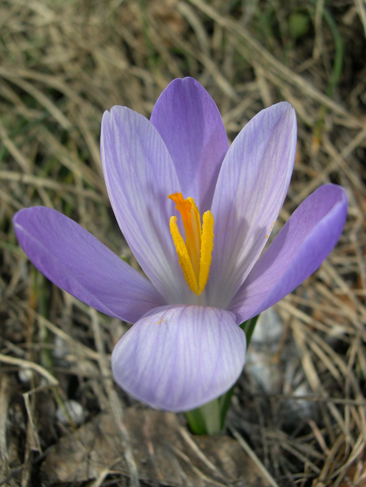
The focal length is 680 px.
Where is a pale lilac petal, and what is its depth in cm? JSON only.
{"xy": [250, 197], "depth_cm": 13.9}
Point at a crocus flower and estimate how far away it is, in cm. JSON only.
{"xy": [194, 265], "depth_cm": 14.2}
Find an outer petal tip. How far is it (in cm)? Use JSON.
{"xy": [83, 265], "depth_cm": 12.8}
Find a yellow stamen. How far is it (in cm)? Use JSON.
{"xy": [193, 241], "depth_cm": 13.9}
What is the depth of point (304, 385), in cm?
17.1
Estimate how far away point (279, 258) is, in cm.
12.8
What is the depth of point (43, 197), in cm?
19.8
